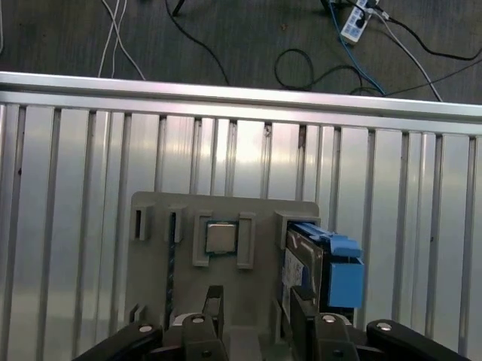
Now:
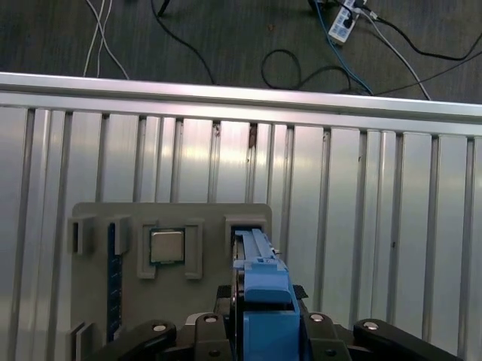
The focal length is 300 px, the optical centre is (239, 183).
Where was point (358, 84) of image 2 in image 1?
[369, 84]
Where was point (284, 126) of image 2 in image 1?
[331, 128]
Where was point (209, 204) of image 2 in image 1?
[262, 199]
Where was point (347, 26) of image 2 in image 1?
[359, 26]
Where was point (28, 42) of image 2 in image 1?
[43, 41]
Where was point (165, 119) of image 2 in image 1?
[219, 120]
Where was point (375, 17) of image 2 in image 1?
[387, 17]
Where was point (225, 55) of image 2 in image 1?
[239, 54]
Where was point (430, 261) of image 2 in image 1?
[467, 255]
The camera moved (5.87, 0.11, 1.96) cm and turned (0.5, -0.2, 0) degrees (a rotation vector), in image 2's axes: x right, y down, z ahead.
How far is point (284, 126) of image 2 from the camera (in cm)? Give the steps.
In image 1: (331, 128)
Lens distortion: small
With the camera's turn undone = (331, 128) rotated by (-0.5, 0.2, 0) degrees = (332, 131)
Disparity in x = 332 - 284 = 48 px
Pixels from centre = 332 - 239 = 93 px
Depth = (focal length * move right - pixels from centre * move ahead) / disparity = (300 * 5.87 - 93 * 1.96) / 48 = (1761 - 182.28) / 48 = 1578.72 / 48 = 32.9 cm
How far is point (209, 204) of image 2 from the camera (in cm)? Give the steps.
In image 1: (262, 199)
Lens distortion: small
With the camera's turn undone = (262, 199) rotated by (-0.5, 0.2, 0) degrees = (263, 202)
Disparity in x = 263 - 209 = 54 px
Pixels from centre = 263 - 239 = 24 px
Depth = (focal length * move right - pixels from centre * move ahead) / disparity = (300 * 5.87 - 24 * 1.96) / 54 = (1761 - 47.04) / 54 = 1713.96 / 54 = 31.7 cm
